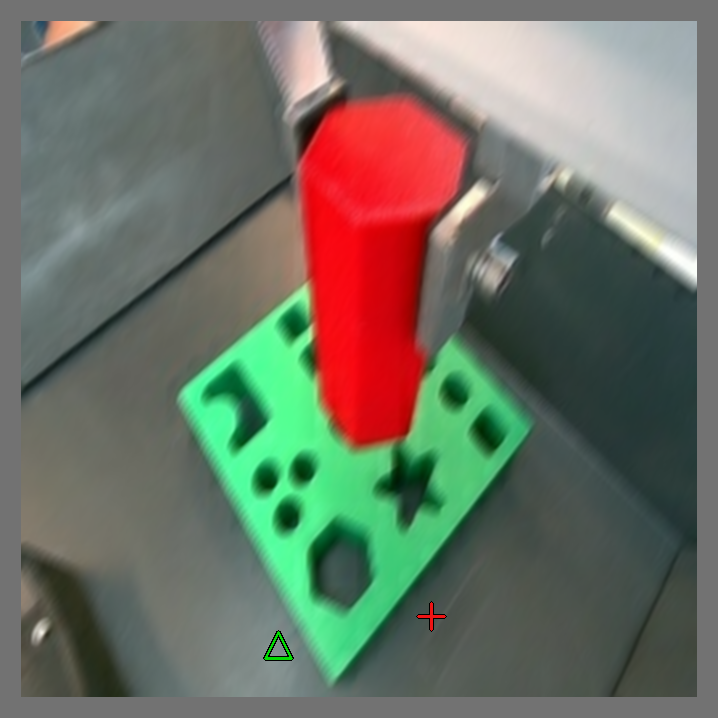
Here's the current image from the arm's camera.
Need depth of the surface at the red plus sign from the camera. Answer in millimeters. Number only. 346
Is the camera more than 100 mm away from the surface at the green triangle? yes
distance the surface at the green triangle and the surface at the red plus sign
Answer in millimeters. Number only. 129
